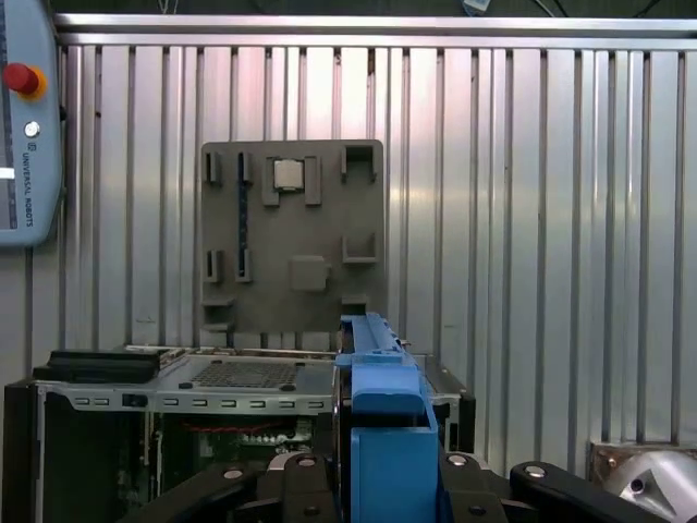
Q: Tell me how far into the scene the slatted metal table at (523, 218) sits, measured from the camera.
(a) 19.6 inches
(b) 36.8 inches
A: (a)
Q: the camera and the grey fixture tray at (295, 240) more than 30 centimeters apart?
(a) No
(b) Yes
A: (b)
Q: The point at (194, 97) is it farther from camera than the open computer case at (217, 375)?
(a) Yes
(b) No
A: (a)
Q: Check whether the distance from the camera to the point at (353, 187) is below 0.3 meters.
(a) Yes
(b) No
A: (b)
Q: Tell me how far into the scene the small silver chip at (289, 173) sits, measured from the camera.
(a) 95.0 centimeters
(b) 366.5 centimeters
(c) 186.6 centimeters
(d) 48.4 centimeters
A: (d)
